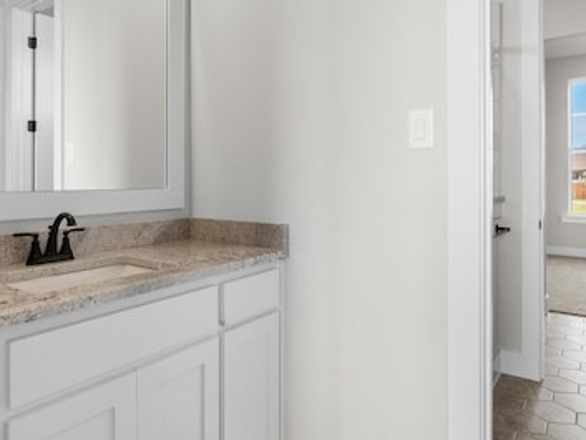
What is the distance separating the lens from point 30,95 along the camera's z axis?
5.32 ft

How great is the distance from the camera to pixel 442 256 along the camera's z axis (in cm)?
156

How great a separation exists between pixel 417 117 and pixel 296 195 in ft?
1.83

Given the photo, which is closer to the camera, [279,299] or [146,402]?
[146,402]

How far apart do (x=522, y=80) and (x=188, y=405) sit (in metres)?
2.65

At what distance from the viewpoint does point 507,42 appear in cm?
294

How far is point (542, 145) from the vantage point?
2994 mm

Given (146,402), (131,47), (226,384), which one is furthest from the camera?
(131,47)

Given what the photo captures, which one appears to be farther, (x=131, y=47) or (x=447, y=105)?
(x=131, y=47)

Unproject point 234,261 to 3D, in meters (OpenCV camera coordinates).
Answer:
(-0.20, 0.14, 1.62)

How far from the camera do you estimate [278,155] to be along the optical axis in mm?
1901

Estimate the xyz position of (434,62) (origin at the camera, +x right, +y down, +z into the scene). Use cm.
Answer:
(45, -51, 151)

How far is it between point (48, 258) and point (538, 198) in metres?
2.69

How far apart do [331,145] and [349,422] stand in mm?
1013

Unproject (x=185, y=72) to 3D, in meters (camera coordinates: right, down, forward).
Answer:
(-0.50, -0.69, 2.13)

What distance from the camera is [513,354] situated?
3.07 m

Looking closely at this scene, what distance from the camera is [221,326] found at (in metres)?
1.61

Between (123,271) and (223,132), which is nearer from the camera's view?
(123,271)

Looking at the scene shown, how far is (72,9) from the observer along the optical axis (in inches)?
67.7

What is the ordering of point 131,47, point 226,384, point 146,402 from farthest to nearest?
point 131,47, point 226,384, point 146,402

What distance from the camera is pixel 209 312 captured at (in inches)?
61.2

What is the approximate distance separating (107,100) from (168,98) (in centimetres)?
29

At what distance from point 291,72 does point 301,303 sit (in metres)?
0.91
